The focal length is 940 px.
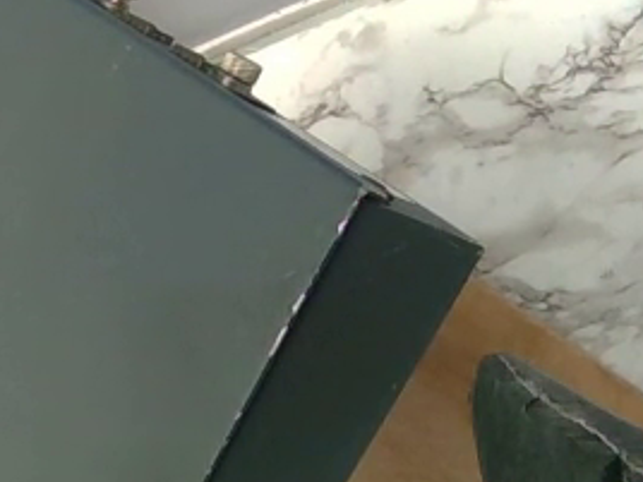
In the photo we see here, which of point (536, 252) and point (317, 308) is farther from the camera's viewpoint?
point (536, 252)

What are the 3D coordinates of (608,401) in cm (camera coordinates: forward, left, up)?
(44.7, -13.2, -7.4)

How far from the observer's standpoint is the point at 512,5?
56.9 centimetres

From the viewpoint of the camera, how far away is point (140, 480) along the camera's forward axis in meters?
0.19

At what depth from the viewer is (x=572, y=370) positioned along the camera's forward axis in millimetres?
463

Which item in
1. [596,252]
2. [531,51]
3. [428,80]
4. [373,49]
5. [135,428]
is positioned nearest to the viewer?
[135,428]

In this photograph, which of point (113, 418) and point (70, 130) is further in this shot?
point (70, 130)

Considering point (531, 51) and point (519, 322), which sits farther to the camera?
point (531, 51)

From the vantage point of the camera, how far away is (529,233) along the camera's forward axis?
516 mm

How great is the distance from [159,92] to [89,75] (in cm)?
3.2

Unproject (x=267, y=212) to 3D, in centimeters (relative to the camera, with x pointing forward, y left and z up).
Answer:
(18.2, 1.1, 0.6)

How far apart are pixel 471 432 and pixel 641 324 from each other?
0.10m

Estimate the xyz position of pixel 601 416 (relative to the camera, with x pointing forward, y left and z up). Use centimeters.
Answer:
(11.5, -3.3, -2.1)

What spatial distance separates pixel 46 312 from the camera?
0.23 meters

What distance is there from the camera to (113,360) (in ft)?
0.67

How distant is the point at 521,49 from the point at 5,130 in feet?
1.20

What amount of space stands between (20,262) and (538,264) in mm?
329

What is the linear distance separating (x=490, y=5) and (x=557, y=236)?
0.16 m

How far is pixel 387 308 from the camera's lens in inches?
7.43

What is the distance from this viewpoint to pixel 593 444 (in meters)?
0.10

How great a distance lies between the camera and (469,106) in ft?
1.86

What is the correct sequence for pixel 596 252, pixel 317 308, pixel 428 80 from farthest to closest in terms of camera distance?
pixel 428 80, pixel 596 252, pixel 317 308

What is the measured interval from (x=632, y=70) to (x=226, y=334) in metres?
0.38
